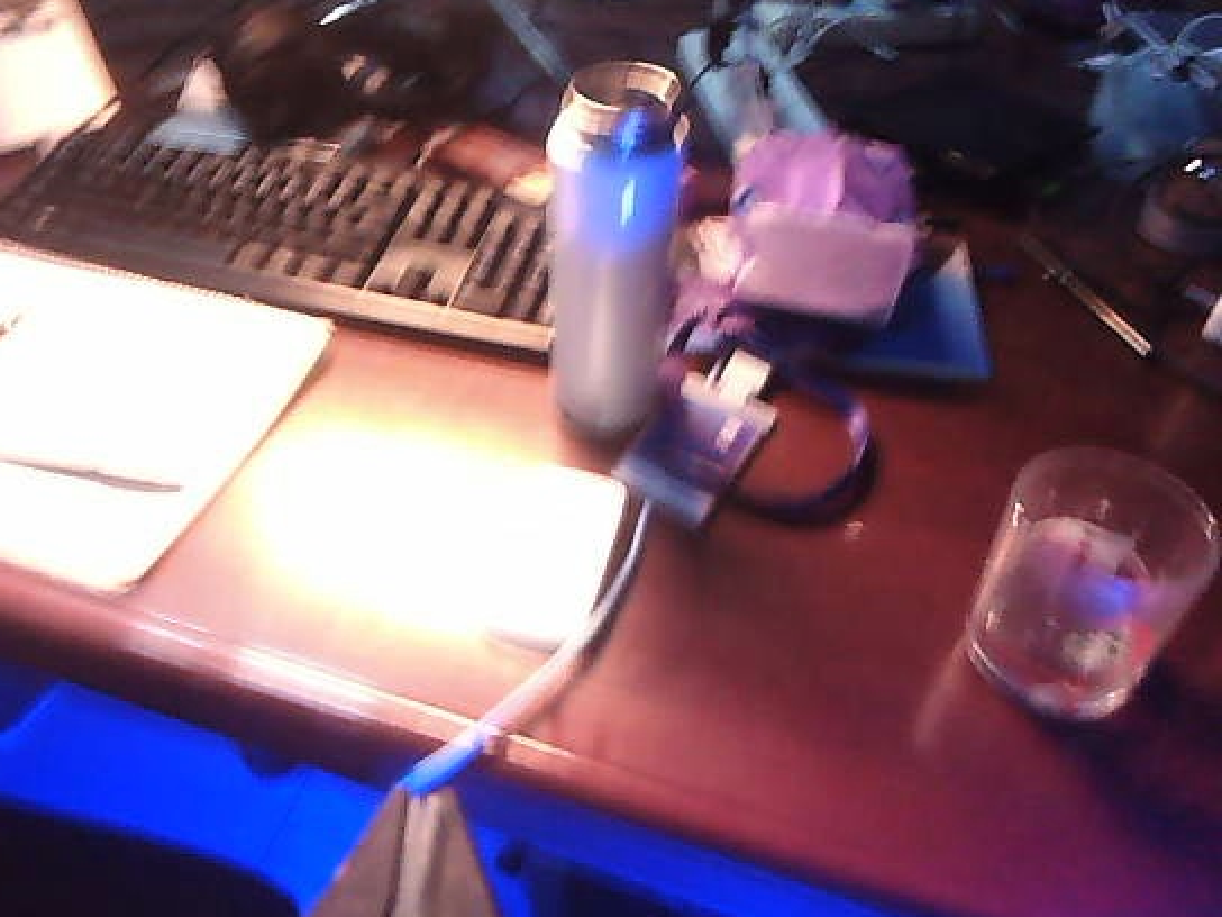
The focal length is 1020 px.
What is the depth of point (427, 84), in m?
0.877
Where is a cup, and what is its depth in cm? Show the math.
Location: (1104, 547)
Opposite edges: (1003, 686), (1155, 468)
Size in the image = sqrt((1155 - 1003)^2 + (686 - 468)^2) = 266 px
True size ≈ 11.5 cm
Depth = focal length * true size / size in the image = 1020 * 11.5 / 266 = 44.1 cm
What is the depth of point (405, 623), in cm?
50.5
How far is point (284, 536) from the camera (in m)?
0.548
